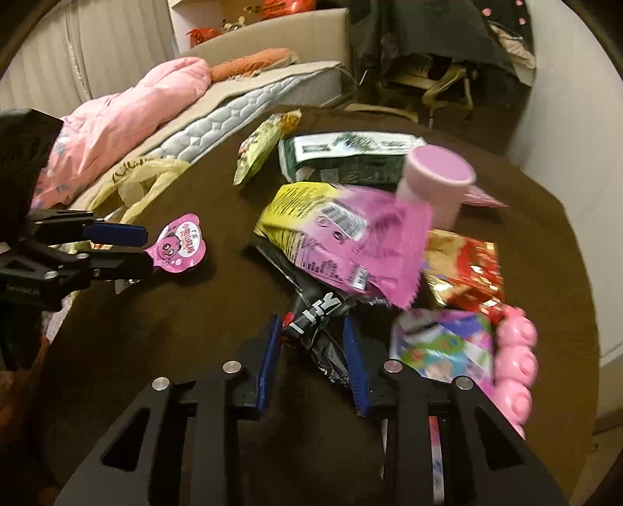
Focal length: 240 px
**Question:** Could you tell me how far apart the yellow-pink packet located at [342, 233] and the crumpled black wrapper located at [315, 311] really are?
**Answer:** 4.3 cm

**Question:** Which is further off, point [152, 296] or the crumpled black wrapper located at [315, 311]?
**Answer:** Point [152, 296]

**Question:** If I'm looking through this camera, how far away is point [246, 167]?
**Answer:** 19.5 cm

